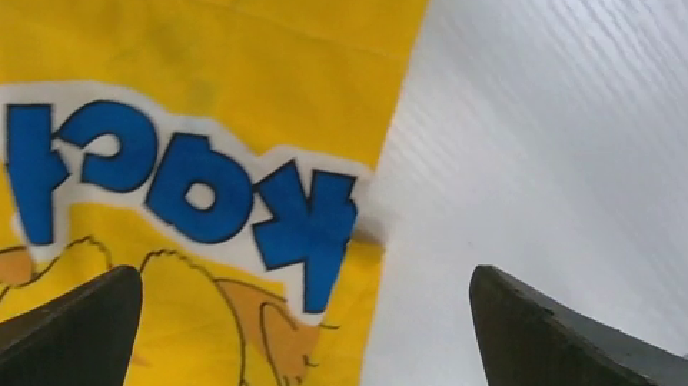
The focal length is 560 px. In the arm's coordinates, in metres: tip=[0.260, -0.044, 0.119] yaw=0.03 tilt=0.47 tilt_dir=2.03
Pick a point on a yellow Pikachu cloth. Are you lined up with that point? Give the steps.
Yellow Pikachu cloth: pixel (135, 59)
Spot straight below the gripper: (354, 150)
Offset right in the image ~ -0.092 m
Offset up in the image ~ 0.035 m
Image right, in the arm's axes = (cos(yaw), sin(yaw)) = (cos(0.03), sin(0.03)) = (1.000, 0.030)
Image up, in the arm's axes = (-sin(yaw), cos(yaw)) = (-0.030, 1.000)
Move = offset right * image right + offset up * image up = -0.092 * (1.000, 0.030) + 0.035 * (-0.030, 1.000) = (-0.093, 0.032) m
New position = tip + move = (0.260, -0.044) + (-0.093, 0.032) = (0.167, -0.012) m
Distance to move = sqrt((-0.093)**2 + 0.032**2) = 0.098 m
Lined up (within 0.02 m)? 0.098 >= 0.02, so no
